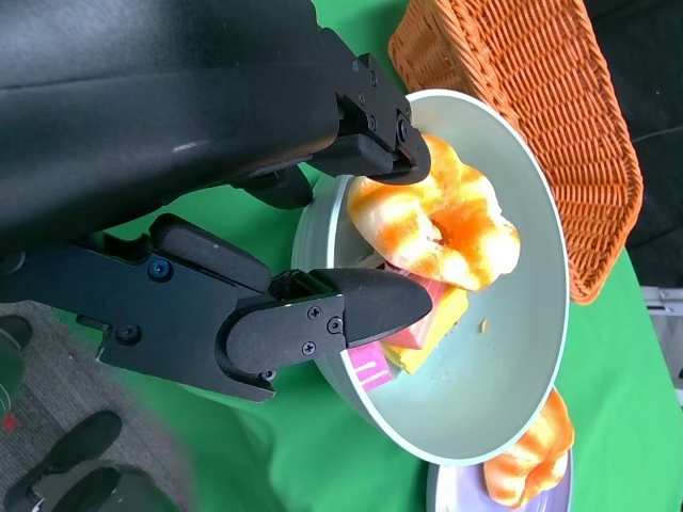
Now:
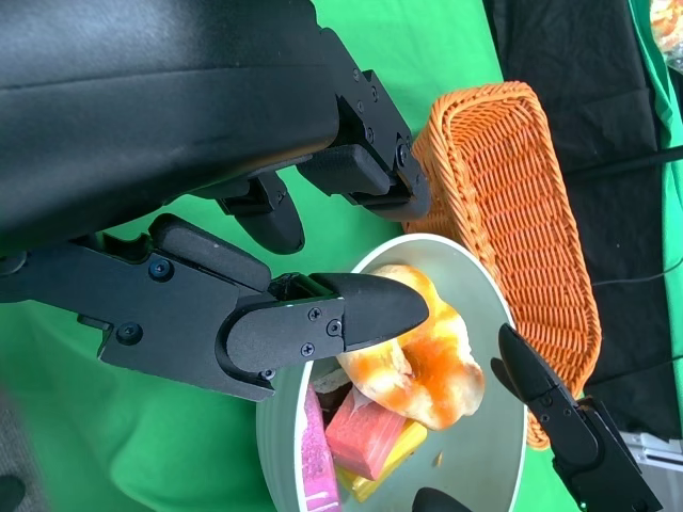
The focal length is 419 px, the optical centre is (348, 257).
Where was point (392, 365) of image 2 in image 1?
[419, 231]
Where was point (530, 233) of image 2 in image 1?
[555, 85]
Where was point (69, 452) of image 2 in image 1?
hidden
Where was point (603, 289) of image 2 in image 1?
[642, 144]
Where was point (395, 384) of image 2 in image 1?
[425, 250]
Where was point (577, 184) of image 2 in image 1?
[607, 29]
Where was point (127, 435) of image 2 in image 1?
hidden
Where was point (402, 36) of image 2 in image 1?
out of view
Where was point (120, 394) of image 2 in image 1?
hidden
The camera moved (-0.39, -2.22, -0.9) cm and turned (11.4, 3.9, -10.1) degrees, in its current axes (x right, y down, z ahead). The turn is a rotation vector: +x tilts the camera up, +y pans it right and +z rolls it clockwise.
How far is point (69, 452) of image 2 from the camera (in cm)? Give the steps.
Match in image 1: hidden, so can't triangulate
Depth ≈ 20.2 cm
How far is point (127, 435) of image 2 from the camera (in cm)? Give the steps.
Match in image 1: hidden, so can't triangulate
Depth ≈ 21.8 cm
